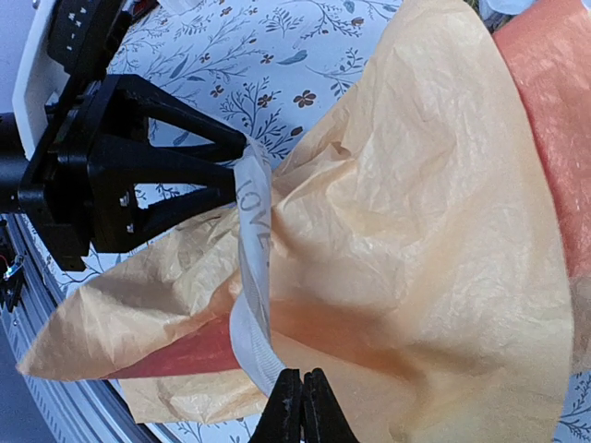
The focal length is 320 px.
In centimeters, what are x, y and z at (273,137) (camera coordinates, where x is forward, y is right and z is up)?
(22.8, -1.7, 6.1)

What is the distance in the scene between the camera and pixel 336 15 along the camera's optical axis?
24.5 centimetres

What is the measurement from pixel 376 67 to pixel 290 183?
0.07m

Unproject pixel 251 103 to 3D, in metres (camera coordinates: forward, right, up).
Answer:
(0.247, -0.037, 0.096)

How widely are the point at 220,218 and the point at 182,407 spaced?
0.421 feet

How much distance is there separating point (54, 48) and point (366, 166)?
4.82 inches

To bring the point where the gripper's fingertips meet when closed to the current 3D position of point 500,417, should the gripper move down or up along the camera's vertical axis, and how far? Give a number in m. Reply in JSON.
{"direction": "down", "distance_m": 0.024}

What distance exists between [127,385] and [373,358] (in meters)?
0.18

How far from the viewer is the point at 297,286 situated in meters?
0.14

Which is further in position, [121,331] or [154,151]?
[121,331]

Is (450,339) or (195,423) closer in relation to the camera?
(450,339)

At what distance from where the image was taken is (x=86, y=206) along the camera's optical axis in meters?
0.12

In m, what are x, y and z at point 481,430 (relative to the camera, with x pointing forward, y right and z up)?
(0.090, 0.073, -0.084)

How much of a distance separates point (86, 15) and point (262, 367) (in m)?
0.13

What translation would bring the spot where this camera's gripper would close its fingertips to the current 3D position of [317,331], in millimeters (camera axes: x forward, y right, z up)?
(40, 8, 2)

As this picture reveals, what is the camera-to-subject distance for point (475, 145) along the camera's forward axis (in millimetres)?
92

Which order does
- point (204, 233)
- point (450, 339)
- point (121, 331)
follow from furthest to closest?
1. point (204, 233)
2. point (121, 331)
3. point (450, 339)

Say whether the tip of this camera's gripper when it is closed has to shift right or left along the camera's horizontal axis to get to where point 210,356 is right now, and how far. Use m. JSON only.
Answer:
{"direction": "left", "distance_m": 0.050}

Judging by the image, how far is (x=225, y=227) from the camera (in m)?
0.17

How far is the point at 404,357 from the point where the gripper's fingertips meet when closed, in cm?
4.8

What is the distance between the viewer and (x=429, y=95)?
3.96 inches

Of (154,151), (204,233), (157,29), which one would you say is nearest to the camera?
(154,151)

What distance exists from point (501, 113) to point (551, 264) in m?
0.05

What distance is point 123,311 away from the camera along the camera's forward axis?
5.61 inches

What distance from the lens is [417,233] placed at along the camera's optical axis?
0.11 m

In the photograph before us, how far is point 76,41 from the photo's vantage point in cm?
7.6
